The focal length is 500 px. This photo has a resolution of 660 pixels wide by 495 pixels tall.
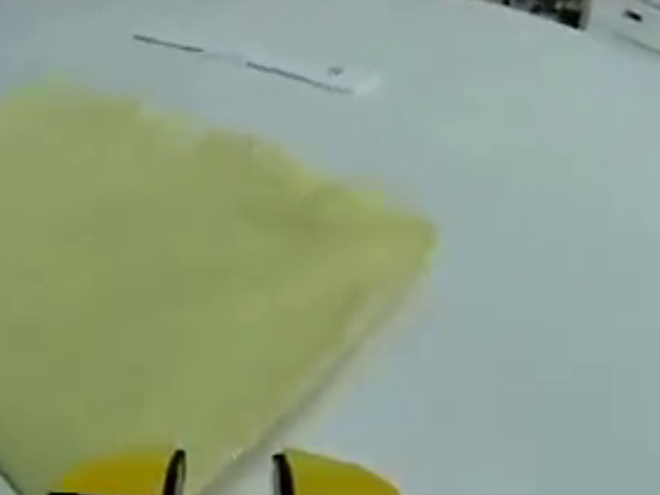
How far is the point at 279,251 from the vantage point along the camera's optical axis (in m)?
0.226

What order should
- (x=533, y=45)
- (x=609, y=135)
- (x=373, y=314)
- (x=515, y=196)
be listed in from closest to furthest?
(x=373, y=314) → (x=515, y=196) → (x=609, y=135) → (x=533, y=45)

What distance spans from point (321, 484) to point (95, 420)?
0.315ft

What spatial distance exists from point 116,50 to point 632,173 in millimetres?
503

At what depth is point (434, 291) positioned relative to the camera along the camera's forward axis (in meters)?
0.228

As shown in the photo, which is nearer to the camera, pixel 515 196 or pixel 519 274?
pixel 519 274

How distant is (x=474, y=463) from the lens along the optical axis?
0.529 feet

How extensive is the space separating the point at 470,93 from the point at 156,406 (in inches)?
15.14

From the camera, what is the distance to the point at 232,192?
262 millimetres

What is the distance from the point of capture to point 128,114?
327 millimetres

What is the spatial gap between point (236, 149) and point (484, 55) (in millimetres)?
376

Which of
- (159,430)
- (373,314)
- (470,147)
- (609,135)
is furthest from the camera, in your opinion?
(609,135)

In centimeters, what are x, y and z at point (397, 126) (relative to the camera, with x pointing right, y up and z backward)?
(5.2, 8.8, -36.0)

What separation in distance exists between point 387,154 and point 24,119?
0.867 feet

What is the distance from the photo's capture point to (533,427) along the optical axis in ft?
0.571

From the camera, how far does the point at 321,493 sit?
90 millimetres

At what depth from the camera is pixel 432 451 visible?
0.164 meters

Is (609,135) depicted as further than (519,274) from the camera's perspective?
Yes

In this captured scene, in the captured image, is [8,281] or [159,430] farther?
[8,281]

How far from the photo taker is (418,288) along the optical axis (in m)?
0.228

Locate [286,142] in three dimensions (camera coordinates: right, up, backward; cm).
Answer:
(-2.8, 6.9, -32.3)

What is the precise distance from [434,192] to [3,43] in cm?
53.9

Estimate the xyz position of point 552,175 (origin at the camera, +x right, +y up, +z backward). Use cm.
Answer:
(16.1, 4.7, -32.9)
